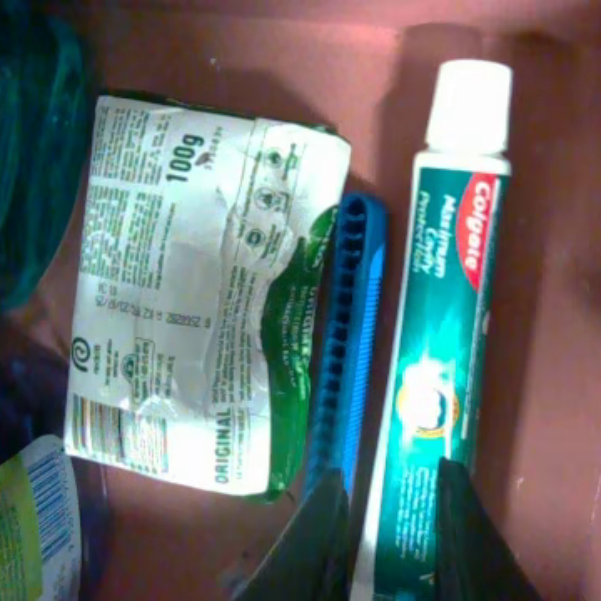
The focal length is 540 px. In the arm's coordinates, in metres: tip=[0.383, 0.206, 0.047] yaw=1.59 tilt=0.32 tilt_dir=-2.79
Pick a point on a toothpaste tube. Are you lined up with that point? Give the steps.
Toothpaste tube: at (429, 334)
Spot straight below the gripper: (384, 434)
Gap right in the picture ~ 0.009 m
Gap up in the picture ~ 0.023 m
Picture right, in the arm's axes = (cos(yaw), sin(yaw)) = (cos(1.59), sin(1.59)) = (-0.019, 1.000)
Picture up, in the arm's axes = (-sin(yaw), cos(yaw)) = (-1.000, -0.019)
Move = gap right * picture right + gap up * picture up = 0.009 * (-0.019, 1.000) + 0.023 * (-1.000, -0.019) = (-0.023, 0.009) m
Goal = tip + move = (0.383, 0.206) + (-0.023, 0.009) = (0.360, 0.215) m
Distance to move = sqrt((-0.023)**2 + 0.009**2) = 0.025 m
Lined up (within 0.02 m)? 0.025 >= 0.02, so no
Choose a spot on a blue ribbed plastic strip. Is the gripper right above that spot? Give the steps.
Blue ribbed plastic strip: at (354, 318)
Spot straight below the gripper: (384, 434)
Gap right in the picture ~ -0.010 m
Gap up in the picture ~ 0.024 m
Picture right, in the arm's axes = (cos(yaw), sin(yaw)) = (cos(1.59), sin(1.59)) = (-0.019, 1.000)
Picture up, in the arm's axes = (-sin(yaw), cos(yaw)) = (-1.000, -0.019)
Move = gap right * picture right + gap up * picture up = -0.010 * (-0.019, 1.000) + 0.024 * (-1.000, -0.019) = (-0.024, -0.010) m
Goal = tip + move = (0.383, 0.206) + (-0.024, -0.010) = (0.359, 0.196) m
Distance to move = sqrt((-0.024)**2 + (-0.010)**2) = 0.026 m
Lined up (within 0.02 m)? 0.026 >= 0.02, so no
